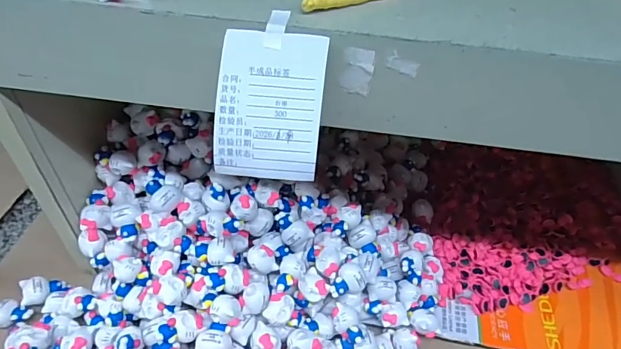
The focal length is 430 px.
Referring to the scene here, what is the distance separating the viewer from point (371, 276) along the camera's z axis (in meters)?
0.37

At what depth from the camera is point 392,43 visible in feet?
0.70

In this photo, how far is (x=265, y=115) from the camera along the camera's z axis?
0.21 metres

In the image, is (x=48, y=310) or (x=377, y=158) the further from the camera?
(x=377, y=158)

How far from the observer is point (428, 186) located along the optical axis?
19.52 inches

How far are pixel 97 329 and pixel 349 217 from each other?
0.735ft

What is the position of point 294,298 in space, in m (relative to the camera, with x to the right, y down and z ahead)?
(-0.013, 0.103, 0.359)

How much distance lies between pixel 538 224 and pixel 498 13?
0.987ft

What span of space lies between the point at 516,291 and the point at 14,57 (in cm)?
43.6

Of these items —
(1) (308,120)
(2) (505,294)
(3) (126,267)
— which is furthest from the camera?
(2) (505,294)

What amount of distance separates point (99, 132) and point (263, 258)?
0.631ft

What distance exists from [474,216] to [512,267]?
6.9 centimetres

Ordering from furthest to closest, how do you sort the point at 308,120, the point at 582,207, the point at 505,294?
1. the point at 582,207
2. the point at 505,294
3. the point at 308,120

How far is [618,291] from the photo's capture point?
414mm

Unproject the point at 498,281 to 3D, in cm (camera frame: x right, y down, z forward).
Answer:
(18.2, 10.3, 41.0)

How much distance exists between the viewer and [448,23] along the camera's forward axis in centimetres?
22.6

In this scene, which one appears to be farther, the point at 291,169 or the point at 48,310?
the point at 48,310

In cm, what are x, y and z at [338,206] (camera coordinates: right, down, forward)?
(2.6, 3.0, 39.9)

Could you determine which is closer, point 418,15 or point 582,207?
point 418,15

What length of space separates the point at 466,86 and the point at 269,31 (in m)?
0.11

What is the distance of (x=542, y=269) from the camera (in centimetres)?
42.2

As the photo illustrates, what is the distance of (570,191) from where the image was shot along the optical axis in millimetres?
499

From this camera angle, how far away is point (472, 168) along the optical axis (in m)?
0.52
